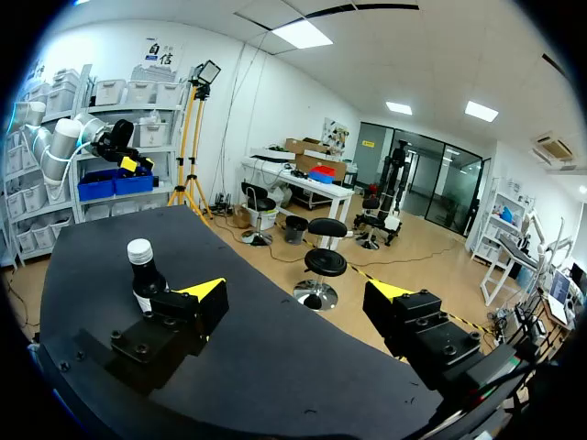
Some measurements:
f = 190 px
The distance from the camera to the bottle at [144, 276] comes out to 0.7 feet.
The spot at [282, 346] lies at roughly 1.0 feet from the camera.
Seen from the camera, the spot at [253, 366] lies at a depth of 0.8 feet.
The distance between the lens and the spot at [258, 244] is 6.8 feet.
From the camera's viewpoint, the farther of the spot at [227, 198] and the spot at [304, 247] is the spot at [227, 198].
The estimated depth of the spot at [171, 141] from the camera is 5.3 feet.
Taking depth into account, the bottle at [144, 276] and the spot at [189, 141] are 7.2 feet apart.
